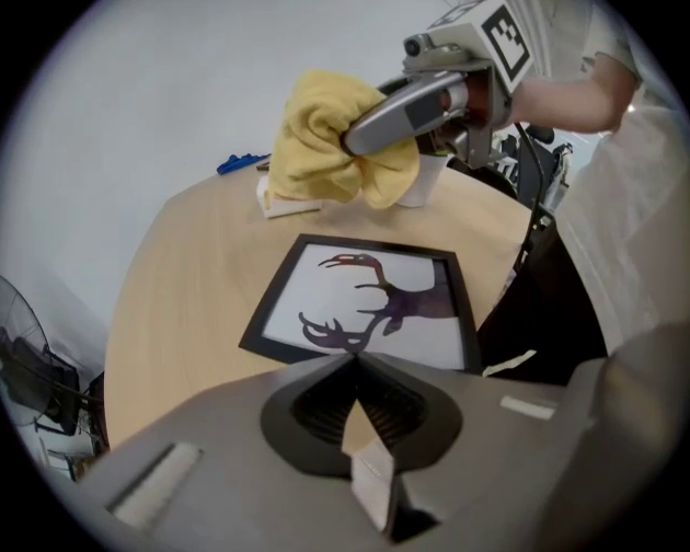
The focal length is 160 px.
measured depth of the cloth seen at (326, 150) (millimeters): 98
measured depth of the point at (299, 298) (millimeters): 160
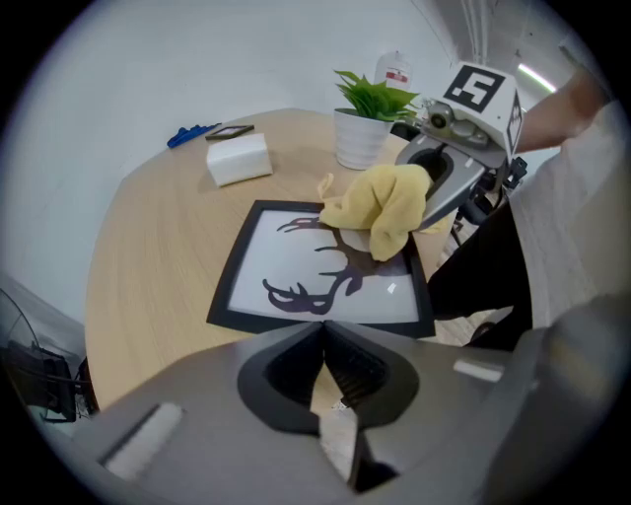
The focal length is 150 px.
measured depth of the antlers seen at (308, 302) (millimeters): 126
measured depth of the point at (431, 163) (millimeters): 131
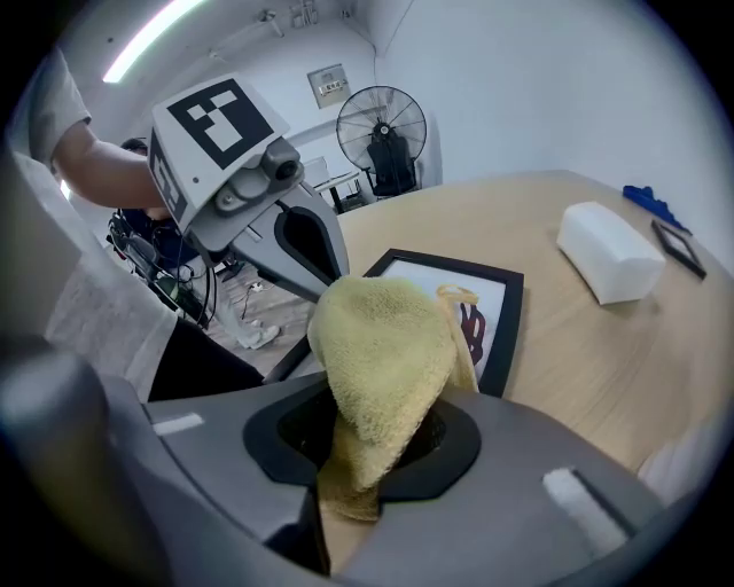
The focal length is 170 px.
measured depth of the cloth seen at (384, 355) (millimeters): 75
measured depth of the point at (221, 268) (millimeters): 2694
